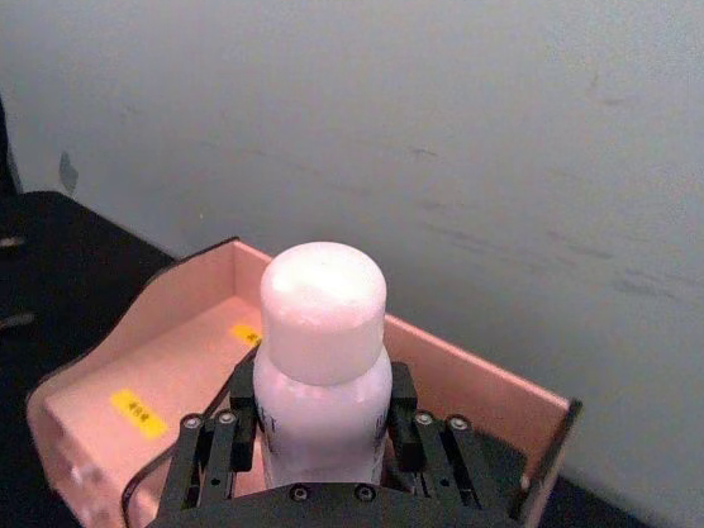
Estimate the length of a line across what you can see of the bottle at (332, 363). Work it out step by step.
Physical size ≈ 3.8 cm
Endpoints: (254, 366), (389, 361)
Size in pixels = sqrt((389 - 254)^2 + (366 - 361)^2) = 135 px
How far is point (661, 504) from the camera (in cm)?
34.9
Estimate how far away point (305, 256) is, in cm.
12.9
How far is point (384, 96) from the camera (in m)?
0.390
